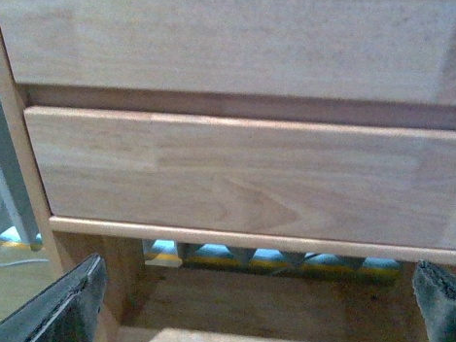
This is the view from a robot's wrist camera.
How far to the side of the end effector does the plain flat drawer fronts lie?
Right 0.051 m
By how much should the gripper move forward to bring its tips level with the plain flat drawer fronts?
0.269 m
